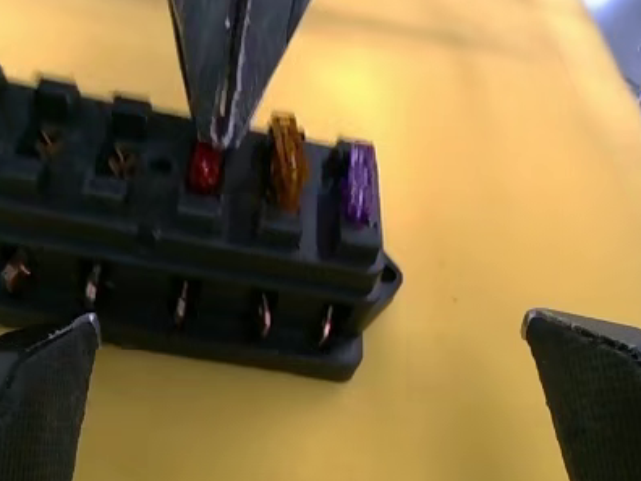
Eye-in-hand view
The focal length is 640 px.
Not the pixel distance, the real one: how far is the surface at (x=399, y=345) from the surface at (x=586, y=383)? -> 0.056 m
The surface at (x=263, y=441) vs the surface at (x=399, y=345), which is nearer the lens? -> the surface at (x=263, y=441)
Pick the nearer of the surface at (x=468, y=285) and the surface at (x=586, y=383). -> the surface at (x=586, y=383)
Checking: how far is the surface at (x=222, y=149) from my camera right now? -> 0.122 m
Tell me the distance between the camera and the surface at (x=109, y=138). -> 0.123 m
What depth does the camera see the surface at (x=164, y=310) at? -> 0.123 m
How far off is the surface at (x=263, y=441) from the surface at (x=109, y=138)? -> 0.066 m
Please give distance of the surface at (x=468, y=285) from the surface at (x=222, y=149). -> 0.070 m
